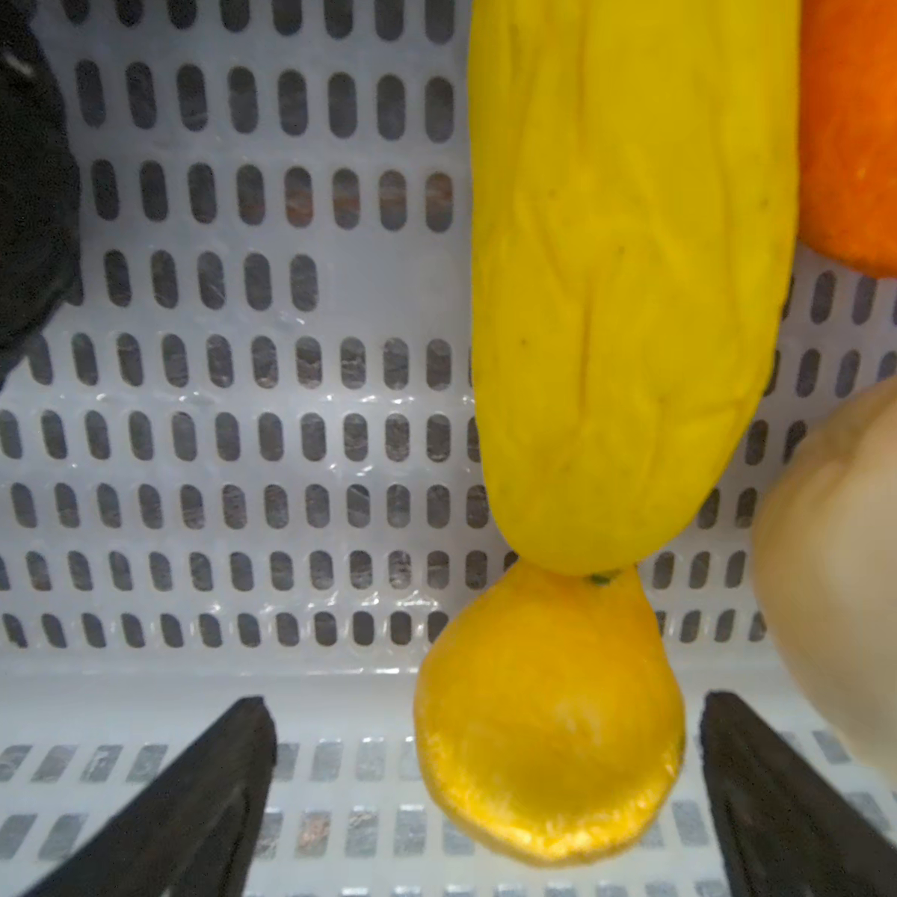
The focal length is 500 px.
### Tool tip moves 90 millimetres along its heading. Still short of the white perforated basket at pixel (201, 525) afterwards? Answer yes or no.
no

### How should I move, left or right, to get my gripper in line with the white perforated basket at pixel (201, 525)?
My answer: left.

